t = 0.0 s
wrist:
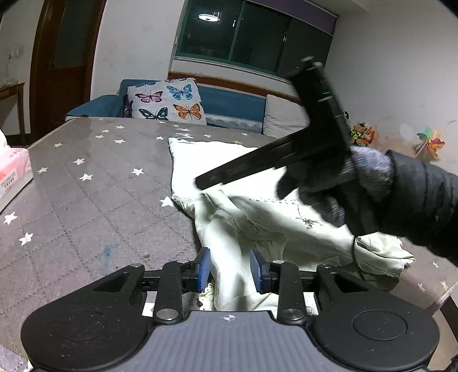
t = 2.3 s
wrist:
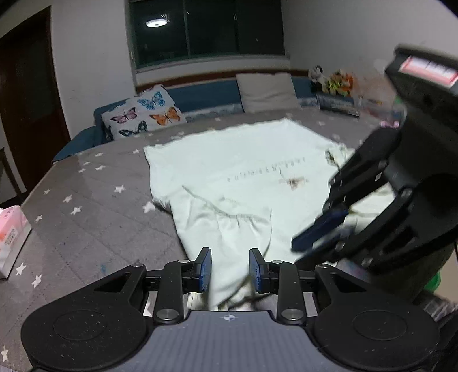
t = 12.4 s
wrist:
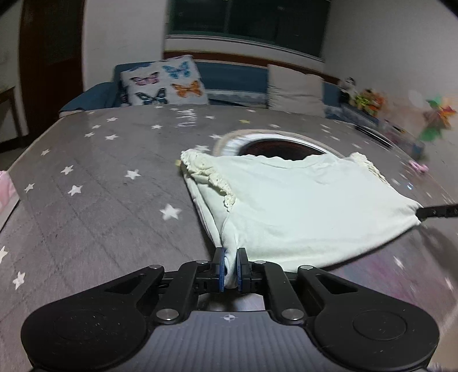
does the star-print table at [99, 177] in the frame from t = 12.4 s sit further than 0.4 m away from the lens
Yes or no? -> no
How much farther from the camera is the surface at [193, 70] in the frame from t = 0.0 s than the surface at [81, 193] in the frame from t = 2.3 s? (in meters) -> 1.98 m
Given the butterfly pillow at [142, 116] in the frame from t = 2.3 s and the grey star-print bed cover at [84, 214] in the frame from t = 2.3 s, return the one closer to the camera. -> the grey star-print bed cover
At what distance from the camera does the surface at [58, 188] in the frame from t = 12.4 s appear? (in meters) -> 0.25 m
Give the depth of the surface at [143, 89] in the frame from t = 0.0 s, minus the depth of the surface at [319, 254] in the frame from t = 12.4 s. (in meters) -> 1.36 m
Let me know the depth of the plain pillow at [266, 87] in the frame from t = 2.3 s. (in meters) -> 1.93 m
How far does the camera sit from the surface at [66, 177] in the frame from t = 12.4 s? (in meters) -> 0.28 m
